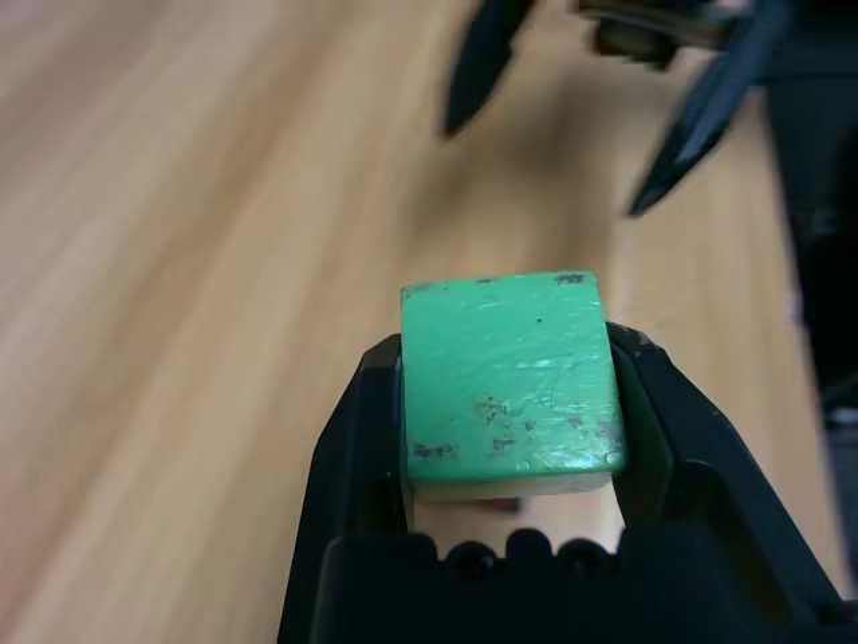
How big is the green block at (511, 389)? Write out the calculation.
Real size ≈ 4.6 cm
Opposite edges: (504, 276), (519, 494)
Size in pixels = √((519 - 504)² + (494 - 276)²) = 219 px
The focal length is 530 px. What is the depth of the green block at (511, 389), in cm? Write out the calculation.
Distance from the camera = focal length · real size / size in pixels = 530 · 4.6 / 219 = 11.1 cm
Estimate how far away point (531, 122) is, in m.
0.35
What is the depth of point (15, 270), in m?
0.30
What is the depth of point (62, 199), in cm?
32.9
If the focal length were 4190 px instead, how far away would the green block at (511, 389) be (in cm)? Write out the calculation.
Distance from the camera = focal length · real size / size in pixels = 4190 · 4.6 / 219 = 88.0 cm
